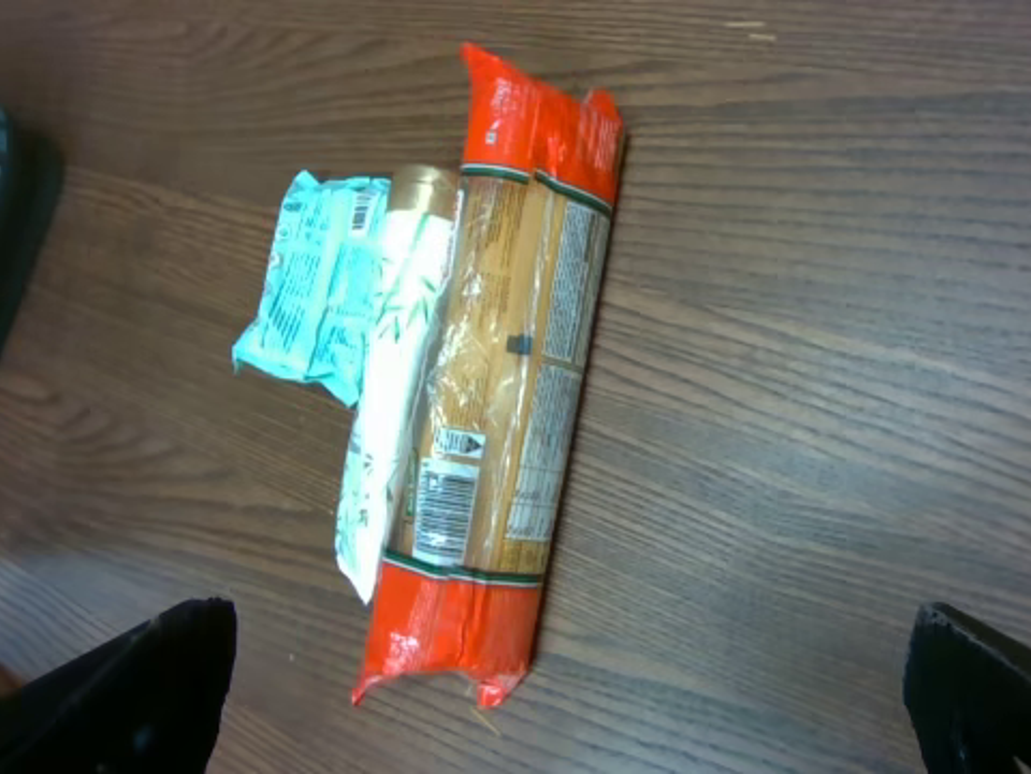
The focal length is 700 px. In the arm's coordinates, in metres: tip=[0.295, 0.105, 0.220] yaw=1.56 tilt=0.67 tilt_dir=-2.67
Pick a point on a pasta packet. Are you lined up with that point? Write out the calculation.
Pasta packet: pixel (507, 409)
Where the gripper would land if lowered straight down: (746, 539)
Gap right in the image ≈ -0.099 m
Gap up in the image ≈ 0.057 m
Image right, in the arm's axes = (cos(yaw), sin(yaw)) = (cos(1.56), sin(1.56)) = (0.011, 1.000)
Image up, in the arm's axes = (-sin(yaw), cos(yaw)) = (-1.000, 0.011)
Move = gap right × image right + gap up × image up = -0.099 × (0.011, 1.000) + 0.057 × (-1.000, 0.011) = (-0.058, -0.098) m
Target = tip + move = (0.295, 0.105) + (-0.058, -0.098) = (0.237, 0.007) m
Length of the move = √((-0.058)² + (-0.098)²) = 0.114 m
Lined up (within 0.02 m)? 0.114 ≥ 0.02, so no
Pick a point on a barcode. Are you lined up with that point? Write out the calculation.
Barcode: pixel (447, 499)
Where the gripper would land if lowered straight down: (746, 539)
Gap right in the image ≈ -0.121 m
Gap up in the image ≈ 0.017 m
Image right, in the arm's axes = (cos(yaw), sin(yaw)) = (cos(1.56), sin(1.56)) = (0.011, 1.000)
Image up, in the arm's axes = (-sin(yaw), cos(yaw)) = (-1.000, 0.011)
Move = gap right × image right + gap up × image up = -0.121 × (0.011, 1.000) + 0.017 × (-1.000, 0.011) = (-0.018, -0.121) m
Target = tip + move = (0.295, 0.105) + (-0.018, -0.121) = (0.277, -0.016) m
Length of the move = √((-0.018)² + (-0.121)²) = 0.122 m
Lined up (within 0.02 m)? 0.122 ≥ 0.02, so no
